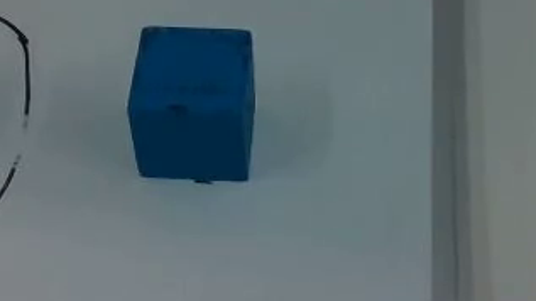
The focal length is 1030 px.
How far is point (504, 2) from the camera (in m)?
0.548
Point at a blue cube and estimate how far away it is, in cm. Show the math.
Location: (191, 88)
Edge pixels: (188, 177), (194, 29)
Size in pixels = √((194 − 188)² + (177 − 29)²) = 148 px
Real size ≈ 6.6 cm
Depth = focal length × real size / size in pixels = 1030 × 6.6 / 148 = 45.9 cm
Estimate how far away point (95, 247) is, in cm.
44.5
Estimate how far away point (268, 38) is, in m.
0.524
